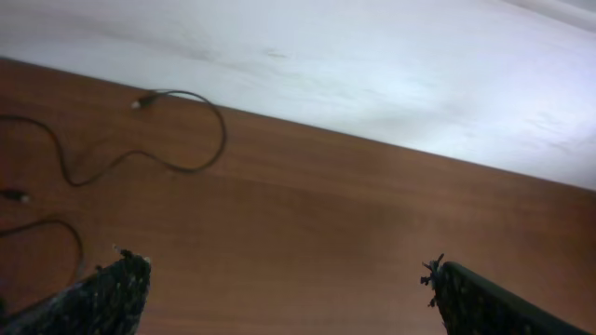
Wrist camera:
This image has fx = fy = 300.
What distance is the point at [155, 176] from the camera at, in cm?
Approximately 53.4 centimetres.
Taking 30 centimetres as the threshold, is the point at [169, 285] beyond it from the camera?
yes
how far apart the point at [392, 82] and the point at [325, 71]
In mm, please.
My estimate is 119 millimetres.
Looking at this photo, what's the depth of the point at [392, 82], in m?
Its depth is about 0.526 metres.
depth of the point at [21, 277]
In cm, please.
Around 42.4 centimetres.
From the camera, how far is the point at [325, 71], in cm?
About 51.7 centimetres from the camera.
